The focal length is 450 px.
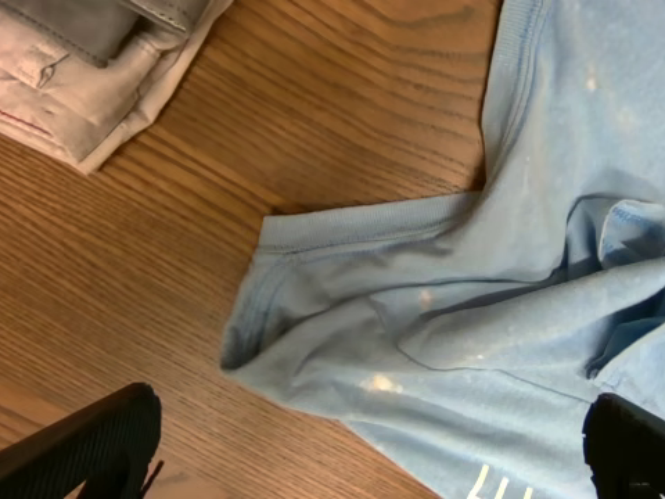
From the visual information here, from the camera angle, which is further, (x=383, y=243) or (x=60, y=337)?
(x=60, y=337)

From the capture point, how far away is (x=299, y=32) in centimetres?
21.1

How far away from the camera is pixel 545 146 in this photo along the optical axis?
0.680ft

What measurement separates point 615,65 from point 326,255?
0.165 meters

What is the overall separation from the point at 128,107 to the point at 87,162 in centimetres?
3.0

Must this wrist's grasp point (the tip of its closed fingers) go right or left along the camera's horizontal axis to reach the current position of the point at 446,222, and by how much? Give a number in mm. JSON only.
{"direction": "right", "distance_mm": 48}

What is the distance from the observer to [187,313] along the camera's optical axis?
0.240 meters

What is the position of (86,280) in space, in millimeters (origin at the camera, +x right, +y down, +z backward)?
(-124, 16, -241)

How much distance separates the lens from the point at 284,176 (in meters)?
0.223

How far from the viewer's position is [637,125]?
0.203 metres

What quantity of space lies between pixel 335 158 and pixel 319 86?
3.4 cm

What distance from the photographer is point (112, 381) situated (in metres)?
0.250

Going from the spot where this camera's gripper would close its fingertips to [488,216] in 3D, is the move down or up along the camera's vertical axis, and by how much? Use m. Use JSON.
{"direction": "up", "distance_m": 0.050}

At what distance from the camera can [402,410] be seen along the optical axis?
0.234m

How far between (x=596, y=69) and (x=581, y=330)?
128mm

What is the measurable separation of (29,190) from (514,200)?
0.238 m

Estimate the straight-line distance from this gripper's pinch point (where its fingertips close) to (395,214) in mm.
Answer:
137

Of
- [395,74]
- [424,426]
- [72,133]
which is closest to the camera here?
[72,133]

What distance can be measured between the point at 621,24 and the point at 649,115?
45 millimetres

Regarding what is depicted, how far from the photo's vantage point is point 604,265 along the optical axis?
0.693 ft

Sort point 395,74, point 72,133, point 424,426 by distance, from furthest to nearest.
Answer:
point 424,426
point 395,74
point 72,133

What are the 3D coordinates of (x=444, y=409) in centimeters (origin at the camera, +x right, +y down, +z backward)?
(5.9, 8.5, -23.3)

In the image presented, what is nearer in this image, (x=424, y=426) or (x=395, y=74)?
(x=395, y=74)

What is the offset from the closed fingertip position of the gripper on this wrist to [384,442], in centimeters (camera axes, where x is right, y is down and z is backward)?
(2.0, 7.0, -14.4)

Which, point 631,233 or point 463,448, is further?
point 463,448

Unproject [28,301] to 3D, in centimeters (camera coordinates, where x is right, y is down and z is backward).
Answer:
(-15.6, 2.7, -24.6)

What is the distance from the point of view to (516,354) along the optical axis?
0.733ft
